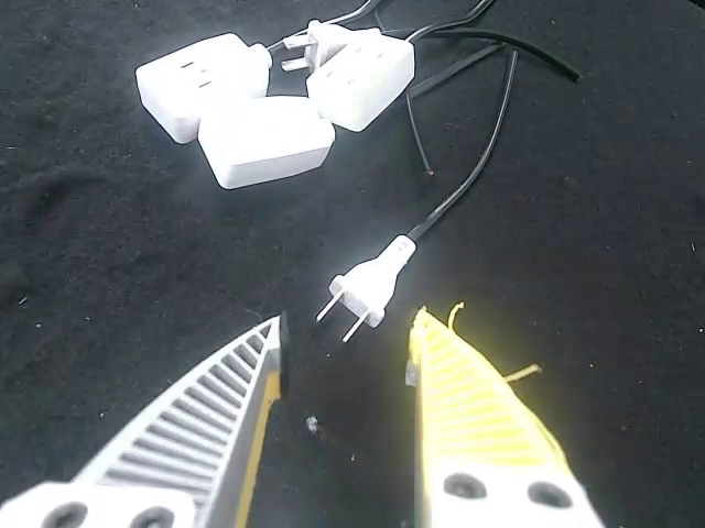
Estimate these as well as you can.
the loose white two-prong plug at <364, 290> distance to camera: 19.1 centimeters
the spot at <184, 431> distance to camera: 8.8 centimeters
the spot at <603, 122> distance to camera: 27.8 centimeters
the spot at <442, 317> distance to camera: 20.6 centimeters
